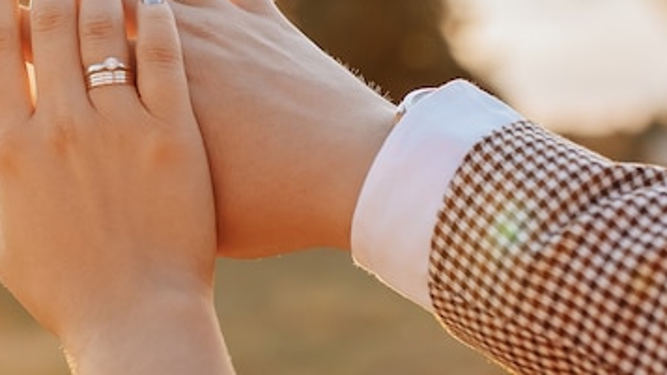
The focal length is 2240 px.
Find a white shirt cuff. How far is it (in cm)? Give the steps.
Pixel: (419, 183)
Edges: (378, 277), (466, 83)
Apparent size = √((466 - 378)² + (277 - 83)²) = 213 px
True size ≈ 8.2 cm
Distance from the camera = focal length · true size / apparent size = 2240 · 8.2 / 213 = 86.2 cm
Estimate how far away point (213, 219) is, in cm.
90.9
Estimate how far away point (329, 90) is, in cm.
94.0
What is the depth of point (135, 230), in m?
0.891
